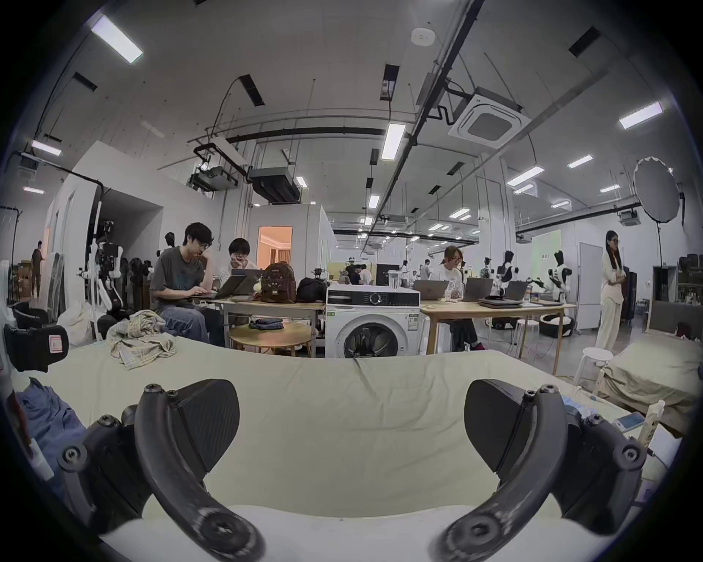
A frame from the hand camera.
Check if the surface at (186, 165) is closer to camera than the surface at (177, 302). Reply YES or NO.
NO

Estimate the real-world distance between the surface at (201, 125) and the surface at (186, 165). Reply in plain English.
1.24 meters or so.

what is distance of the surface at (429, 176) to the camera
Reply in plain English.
It's roughly 6.74 meters from the lens.

